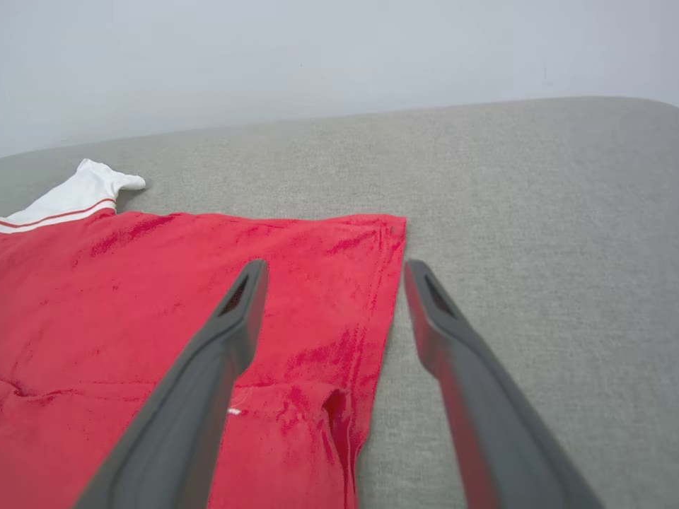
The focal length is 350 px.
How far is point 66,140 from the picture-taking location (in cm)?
69.9

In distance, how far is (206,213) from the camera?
30.3 centimetres

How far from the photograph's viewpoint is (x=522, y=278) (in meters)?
0.230

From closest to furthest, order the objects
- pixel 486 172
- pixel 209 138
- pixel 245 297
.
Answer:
pixel 245 297, pixel 486 172, pixel 209 138

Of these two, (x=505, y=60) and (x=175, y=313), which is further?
(x=505, y=60)

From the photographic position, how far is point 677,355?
19.0 centimetres

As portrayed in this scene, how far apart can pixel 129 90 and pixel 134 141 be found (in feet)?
0.678

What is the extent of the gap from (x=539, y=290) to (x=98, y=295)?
321 mm

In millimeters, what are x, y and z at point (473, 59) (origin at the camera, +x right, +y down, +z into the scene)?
(198, -289, 506)

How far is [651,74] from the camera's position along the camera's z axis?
0.491 metres

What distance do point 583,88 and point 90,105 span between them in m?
0.853

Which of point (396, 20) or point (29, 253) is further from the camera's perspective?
point (396, 20)

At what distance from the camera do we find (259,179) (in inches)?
13.44

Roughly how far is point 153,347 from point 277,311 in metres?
0.088

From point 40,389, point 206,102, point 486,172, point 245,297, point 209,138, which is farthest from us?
point 206,102

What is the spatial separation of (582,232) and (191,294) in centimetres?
28.8

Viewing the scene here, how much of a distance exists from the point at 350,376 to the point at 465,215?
15.4 cm

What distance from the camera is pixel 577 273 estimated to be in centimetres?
22.8

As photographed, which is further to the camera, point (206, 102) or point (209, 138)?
point (206, 102)

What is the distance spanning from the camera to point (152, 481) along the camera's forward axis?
51 mm

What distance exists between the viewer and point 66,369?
22.9 cm

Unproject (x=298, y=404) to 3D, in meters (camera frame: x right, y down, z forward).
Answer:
(-0.022, 0.081, 0.186)

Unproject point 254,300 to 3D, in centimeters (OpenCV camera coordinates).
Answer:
(-2.2, 1.2, 9.0)
